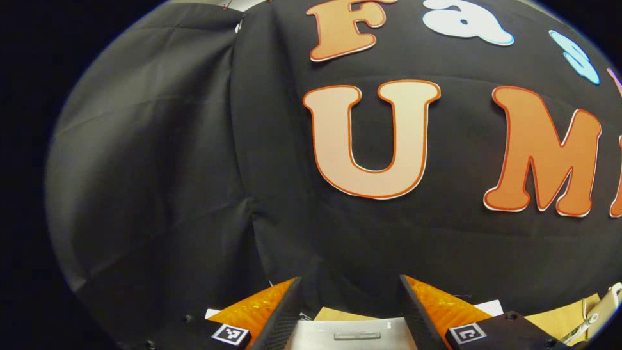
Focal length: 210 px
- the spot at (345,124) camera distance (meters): 0.495
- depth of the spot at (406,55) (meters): 0.362
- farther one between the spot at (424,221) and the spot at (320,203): spot at (320,203)
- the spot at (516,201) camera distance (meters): 0.264
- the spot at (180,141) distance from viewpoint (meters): 0.523
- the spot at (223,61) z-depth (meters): 0.635
